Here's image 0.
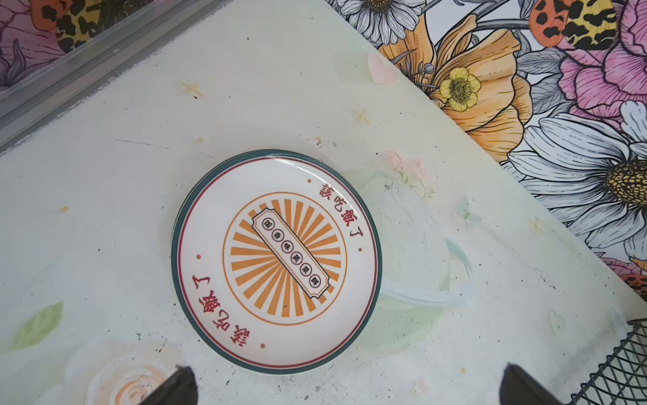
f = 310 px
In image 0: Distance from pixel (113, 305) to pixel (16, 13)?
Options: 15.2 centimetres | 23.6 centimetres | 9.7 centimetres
23.6 centimetres
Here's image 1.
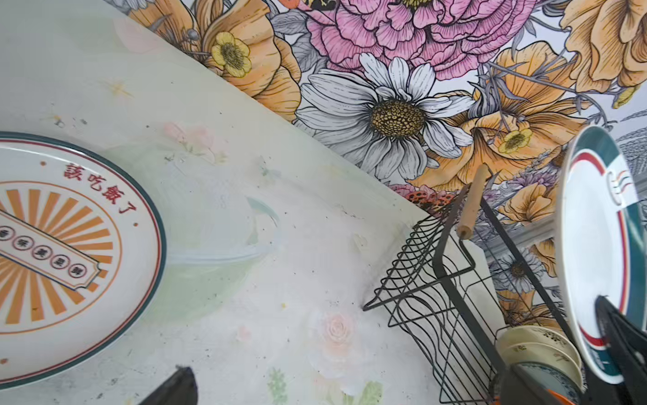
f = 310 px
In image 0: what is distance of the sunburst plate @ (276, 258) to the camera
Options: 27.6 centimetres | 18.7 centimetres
27.6 centimetres
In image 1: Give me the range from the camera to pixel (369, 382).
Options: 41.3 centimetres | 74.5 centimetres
41.3 centimetres
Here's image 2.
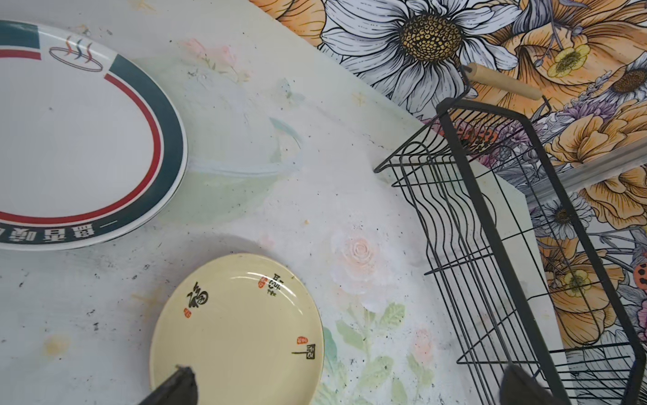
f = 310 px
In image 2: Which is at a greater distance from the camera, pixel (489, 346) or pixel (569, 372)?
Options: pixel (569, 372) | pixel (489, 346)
pixel (569, 372)
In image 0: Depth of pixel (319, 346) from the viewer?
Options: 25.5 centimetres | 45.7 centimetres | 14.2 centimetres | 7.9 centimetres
25.5 centimetres
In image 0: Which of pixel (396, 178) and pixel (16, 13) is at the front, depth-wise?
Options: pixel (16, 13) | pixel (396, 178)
pixel (16, 13)
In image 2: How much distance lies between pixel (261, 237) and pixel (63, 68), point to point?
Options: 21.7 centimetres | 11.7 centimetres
21.7 centimetres
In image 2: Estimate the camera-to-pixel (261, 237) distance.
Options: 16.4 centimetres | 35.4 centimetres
35.4 centimetres
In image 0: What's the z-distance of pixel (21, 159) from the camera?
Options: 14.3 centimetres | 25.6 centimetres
25.6 centimetres
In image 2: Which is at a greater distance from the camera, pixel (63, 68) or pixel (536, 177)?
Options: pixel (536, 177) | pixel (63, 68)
pixel (536, 177)
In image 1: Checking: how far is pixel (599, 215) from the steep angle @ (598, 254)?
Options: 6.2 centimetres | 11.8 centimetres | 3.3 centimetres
3.3 centimetres
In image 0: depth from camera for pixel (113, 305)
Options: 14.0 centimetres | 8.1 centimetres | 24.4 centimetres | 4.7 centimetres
24.4 centimetres
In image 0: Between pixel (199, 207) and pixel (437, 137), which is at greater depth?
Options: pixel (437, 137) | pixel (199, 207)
pixel (437, 137)
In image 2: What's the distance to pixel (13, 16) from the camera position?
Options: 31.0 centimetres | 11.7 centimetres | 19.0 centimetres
31.0 centimetres
